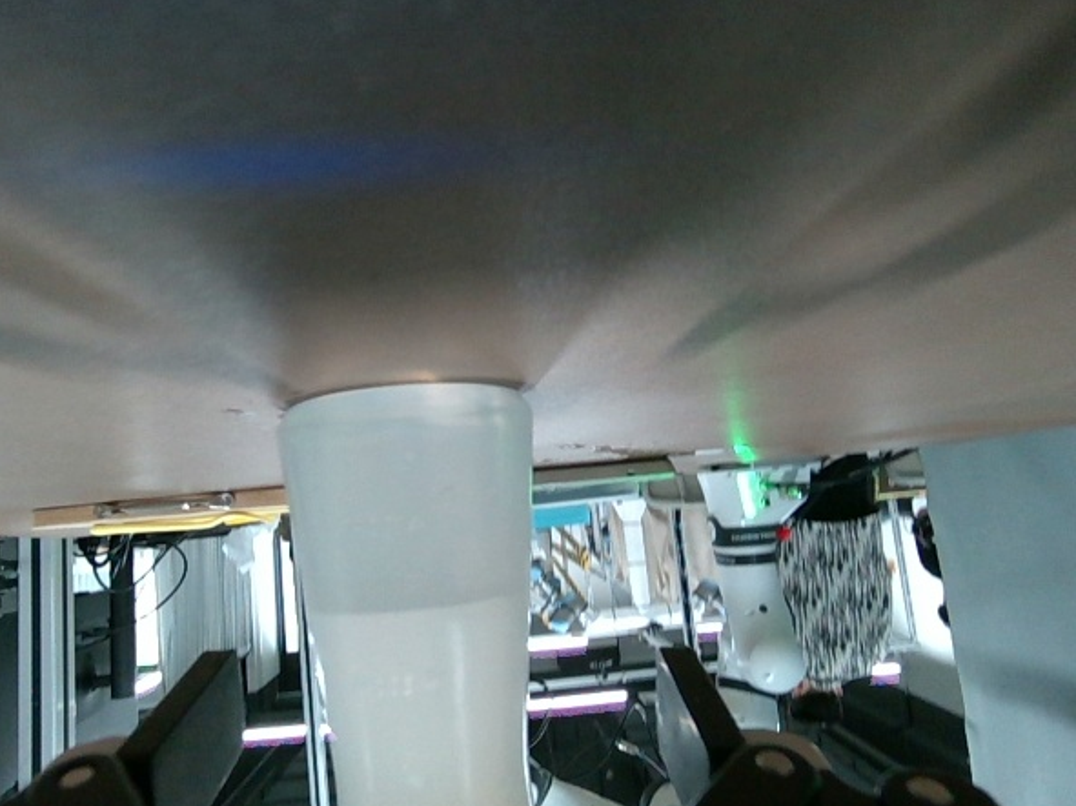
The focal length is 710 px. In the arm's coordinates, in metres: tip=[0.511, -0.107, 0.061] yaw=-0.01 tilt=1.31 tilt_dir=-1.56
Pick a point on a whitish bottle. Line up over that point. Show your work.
Whitish bottle: pixel (412, 614)
Spot straight below the gripper: (443, 546)
Error right in the image ≈ -0.009 m
Error up in the image ≈ -0.003 m
Image right, in the arm's axes = (cos(yaw), sin(yaw)) = (cos(-0.01), sin(-0.01)) = (1.000, -0.010)
Image up, in the arm's axes = (-sin(yaw), cos(yaw)) = (0.010, 1.000)
Move = error right × image right + error up × image up = -0.009 × (1.000, -0.010) + (-0.003) × (0.010, 1.000) = (-0.009, -0.003) m
Target = tip + move = (0.511, -0.107) + (-0.009, -0.003) = (0.502, -0.110) m
Length of the move = √((-0.009)² + (-0.003)²) = 0.009 m
Already lined up (within 0.02 m)? 0.009 < 0.02, so yes
